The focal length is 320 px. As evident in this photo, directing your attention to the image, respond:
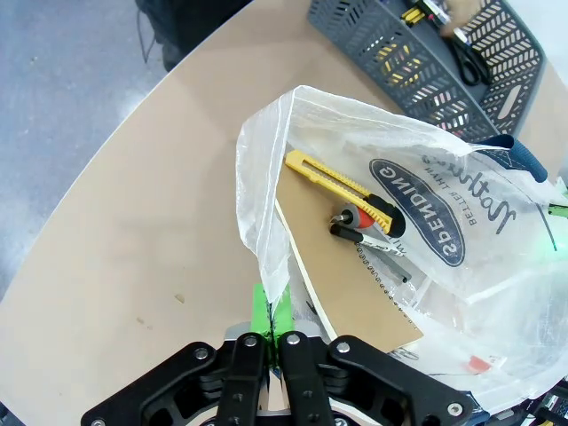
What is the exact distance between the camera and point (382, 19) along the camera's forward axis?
0.299 metres

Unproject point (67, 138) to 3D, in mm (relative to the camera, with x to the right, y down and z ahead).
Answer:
(-907, -330, 1116)

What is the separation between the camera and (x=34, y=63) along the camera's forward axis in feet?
3.510

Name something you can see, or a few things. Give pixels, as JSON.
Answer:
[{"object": "yellow utility knife", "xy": [343, 188]}]

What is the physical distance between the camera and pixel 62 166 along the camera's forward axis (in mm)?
1118

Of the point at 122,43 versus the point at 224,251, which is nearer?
the point at 224,251

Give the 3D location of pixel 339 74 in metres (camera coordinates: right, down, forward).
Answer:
(0.072, -0.184, 0.384)

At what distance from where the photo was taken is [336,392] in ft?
0.323

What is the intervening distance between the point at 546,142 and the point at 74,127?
155.8 cm

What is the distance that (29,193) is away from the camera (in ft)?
3.592

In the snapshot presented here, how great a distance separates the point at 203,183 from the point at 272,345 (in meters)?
0.276

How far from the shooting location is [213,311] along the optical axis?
366 millimetres

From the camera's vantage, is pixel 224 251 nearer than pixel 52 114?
Yes

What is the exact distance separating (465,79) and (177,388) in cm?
53.4

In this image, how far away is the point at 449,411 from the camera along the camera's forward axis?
0.065m

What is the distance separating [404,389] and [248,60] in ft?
1.245

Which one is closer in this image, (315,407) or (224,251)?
(315,407)

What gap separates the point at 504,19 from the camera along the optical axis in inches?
13.14
